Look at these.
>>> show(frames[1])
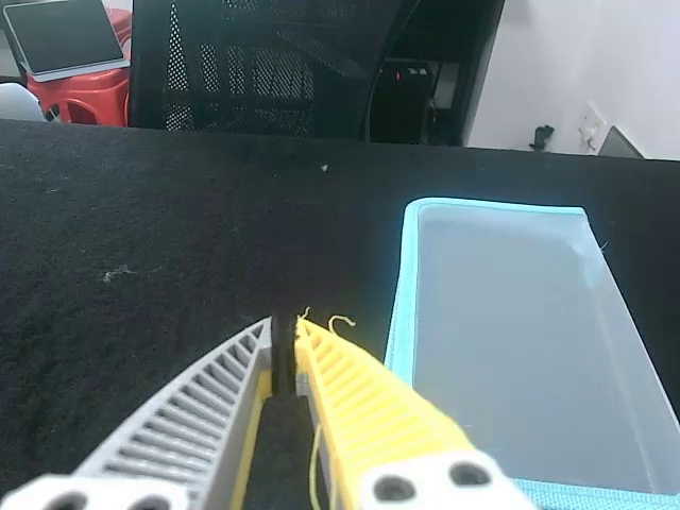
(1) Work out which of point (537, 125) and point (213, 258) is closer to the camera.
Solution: point (213, 258)
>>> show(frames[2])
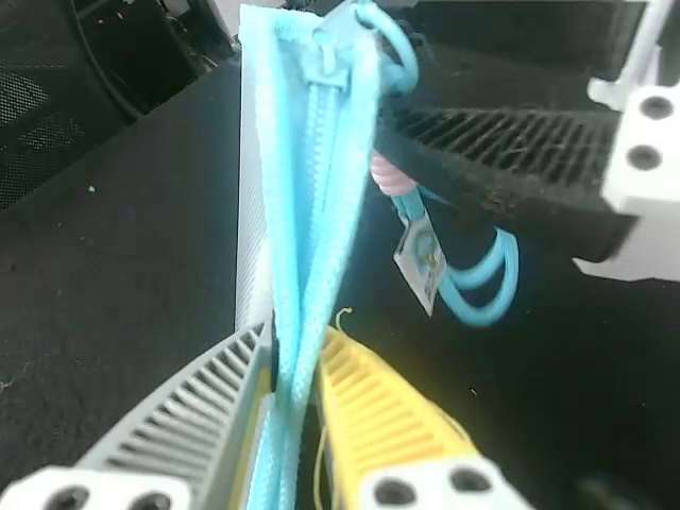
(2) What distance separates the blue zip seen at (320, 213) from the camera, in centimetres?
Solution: 11.9
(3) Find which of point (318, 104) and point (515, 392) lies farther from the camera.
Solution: point (515, 392)
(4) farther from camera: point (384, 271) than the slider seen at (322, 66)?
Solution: Yes
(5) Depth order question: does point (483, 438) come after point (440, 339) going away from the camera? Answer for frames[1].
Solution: No
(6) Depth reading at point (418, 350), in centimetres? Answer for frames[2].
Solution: 26.8
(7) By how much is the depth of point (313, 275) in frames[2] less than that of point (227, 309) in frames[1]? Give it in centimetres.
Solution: 16.8
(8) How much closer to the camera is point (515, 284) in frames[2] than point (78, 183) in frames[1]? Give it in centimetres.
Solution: 11.6
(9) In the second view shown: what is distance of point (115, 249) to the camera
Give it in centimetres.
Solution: 37.9
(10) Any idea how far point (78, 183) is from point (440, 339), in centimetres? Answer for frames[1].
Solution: 30.0
